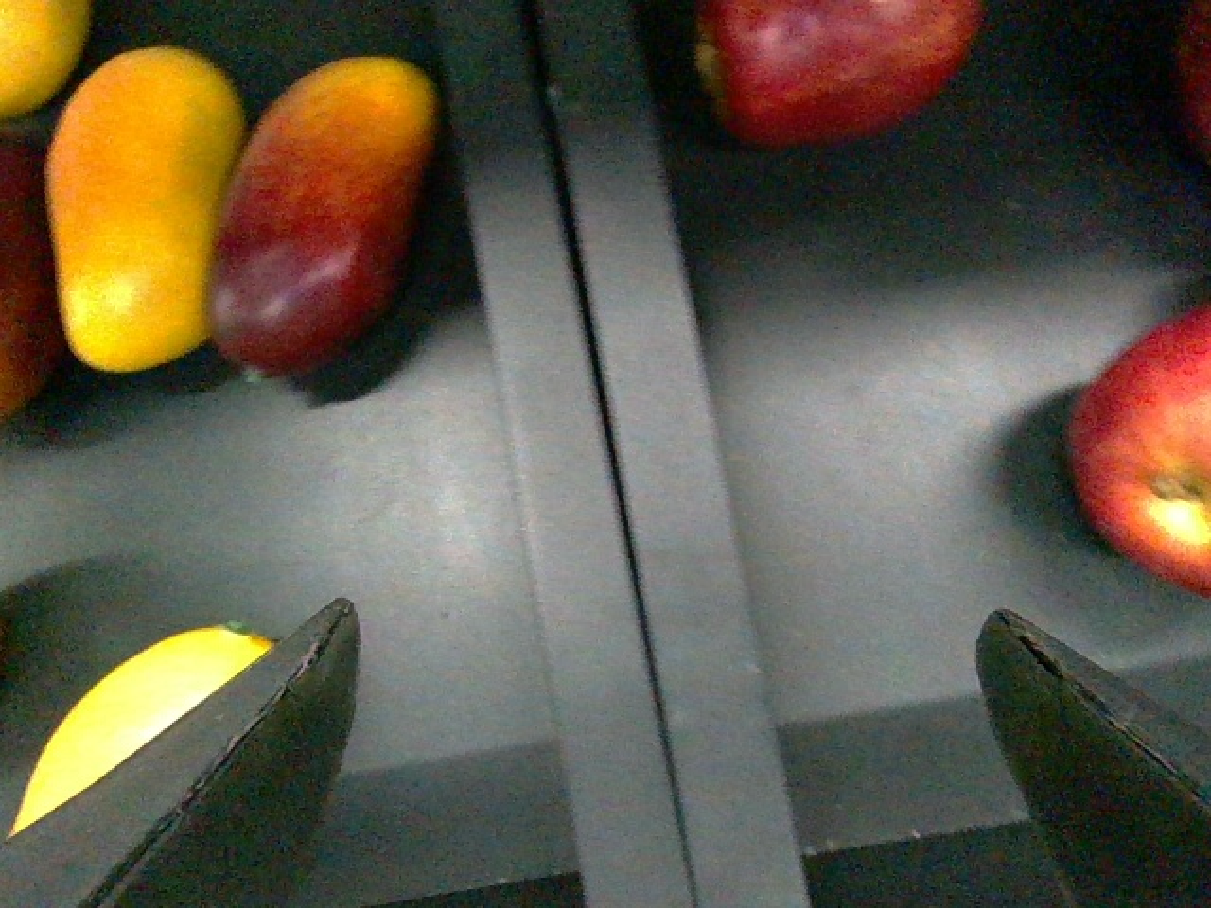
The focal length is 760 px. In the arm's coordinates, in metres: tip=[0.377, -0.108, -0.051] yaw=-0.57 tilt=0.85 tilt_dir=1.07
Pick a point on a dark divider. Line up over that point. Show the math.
Dark divider: at (589, 454)
Where the gripper would land: (660, 668)
Error right in the image ≈ -0.019 m
Error up in the image ≈ 0.053 m
Image right, in the arm's axes = (cos(yaw), sin(yaw)) = (cos(-0.57), sin(-0.57)) = (0.842, -0.540)
Image up, in the arm's axes = (-sin(yaw), cos(yaw)) = (0.540, 0.842)
Move = error right × image right + error up × image up = -0.019 × (0.842, -0.540) + 0.053 × (0.540, 0.842) = (0.013, 0.055) m
Goal = tip + move = (0.377, -0.108) + (0.013, 0.055) = (0.390, -0.053) m
Length of the move = √(0.013² + 0.055²) = 0.057 m
Lined up before moving (within 0.02 m)? 0.057 ≥ 0.02, so no
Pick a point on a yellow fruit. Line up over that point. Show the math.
Yellow fruit: at (125, 710)
Where the gripper would land: (660, 668)
Error right in the image ≈ -0.156 m
Error up in the image ≈ -0.013 m
Image right, in the arm's axes = (cos(yaw), sin(yaw)) = (cos(-0.57), sin(-0.57)) = (0.842, -0.540)
Image up, in the arm's axes = (-sin(yaw), cos(yaw)) = (0.540, 0.842)
Move = error right × image right + error up × image up = -0.156 × (0.842, -0.540) + (-0.013) × (0.540, 0.842) = (-0.138, 0.073) m
Goal = tip + move = (0.377, -0.108) + (-0.138, 0.073) = (0.239, -0.035) m
Length of the move = √((-0.138)² + 0.073²) = 0.156 m
Lined up before moving (within 0.02 m)? 0.156 ≥ 0.02, so no
